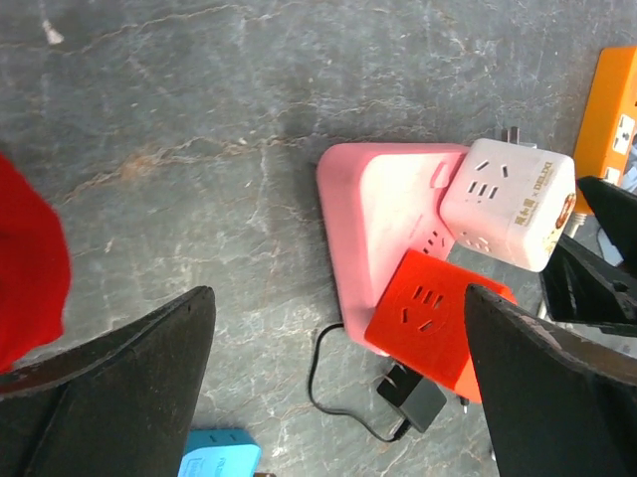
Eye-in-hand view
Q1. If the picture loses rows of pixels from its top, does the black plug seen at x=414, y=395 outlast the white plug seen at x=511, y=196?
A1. yes

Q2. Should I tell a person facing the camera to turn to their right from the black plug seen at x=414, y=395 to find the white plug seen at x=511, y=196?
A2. no

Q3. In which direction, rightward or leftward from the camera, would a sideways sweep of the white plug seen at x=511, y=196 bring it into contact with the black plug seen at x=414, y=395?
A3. leftward

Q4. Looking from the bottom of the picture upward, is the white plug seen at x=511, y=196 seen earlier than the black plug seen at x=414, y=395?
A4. no

